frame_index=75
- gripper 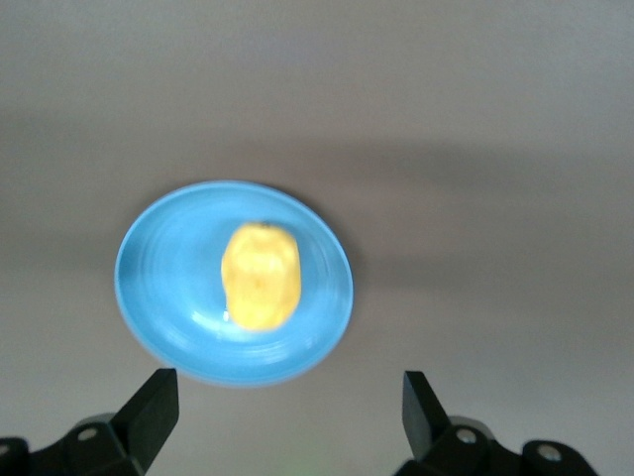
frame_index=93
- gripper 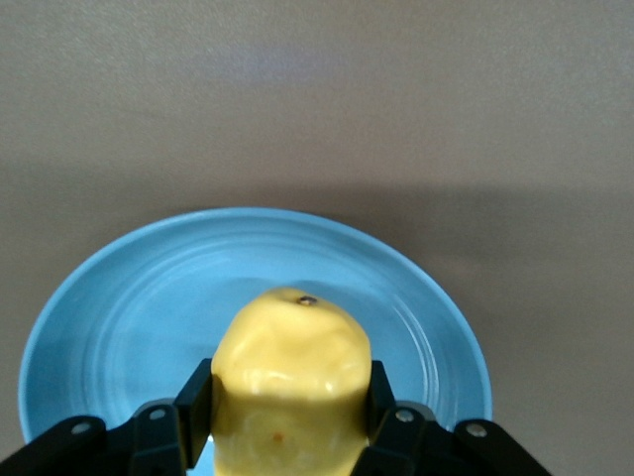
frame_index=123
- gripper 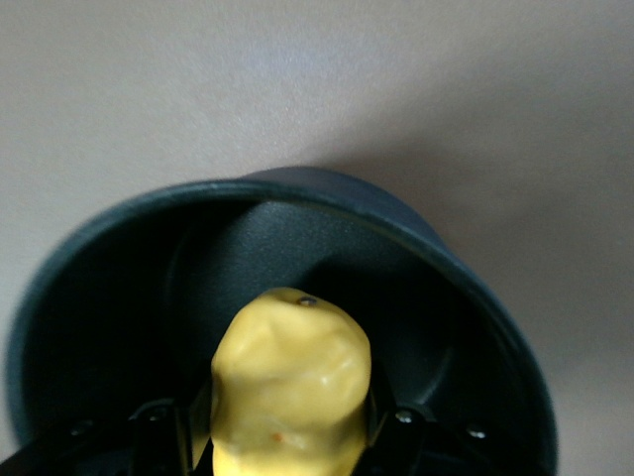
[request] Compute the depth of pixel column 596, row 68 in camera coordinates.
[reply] From the lens, pixel column 596, row 68 is about 0.149 meters away.
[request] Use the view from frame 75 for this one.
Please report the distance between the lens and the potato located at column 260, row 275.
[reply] Along the camera's viewing axis, the potato located at column 260, row 275 is 0.284 meters out.
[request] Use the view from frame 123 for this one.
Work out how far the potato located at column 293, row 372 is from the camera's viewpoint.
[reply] The estimated depth of the potato located at column 293, row 372 from the camera is 0.114 meters.
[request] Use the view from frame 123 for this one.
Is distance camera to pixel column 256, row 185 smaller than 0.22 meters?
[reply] Yes.
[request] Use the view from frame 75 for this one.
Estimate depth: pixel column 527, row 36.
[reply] The z-distance from the camera to pixel column 527, row 36 is 0.270 meters.
